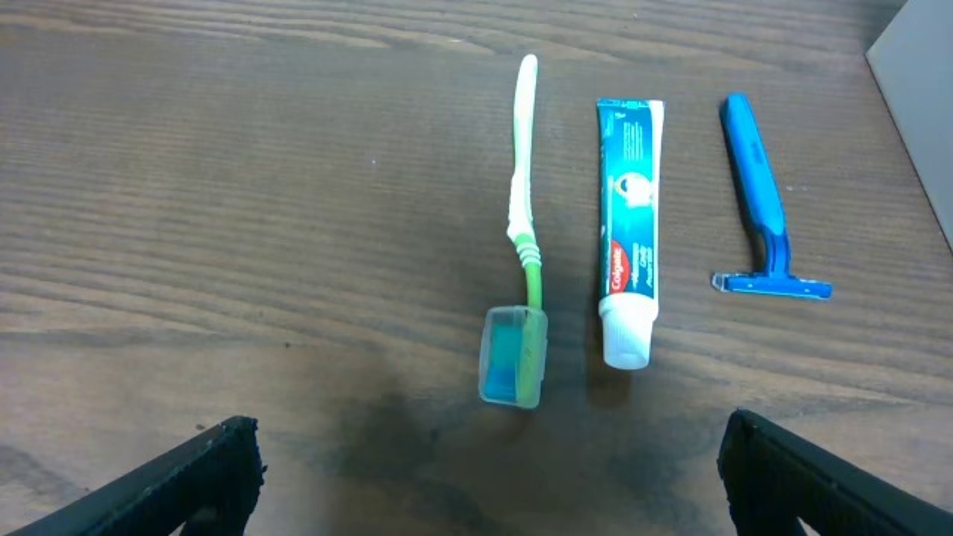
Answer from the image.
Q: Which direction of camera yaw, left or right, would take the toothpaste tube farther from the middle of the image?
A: left
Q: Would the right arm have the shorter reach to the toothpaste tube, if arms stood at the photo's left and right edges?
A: yes
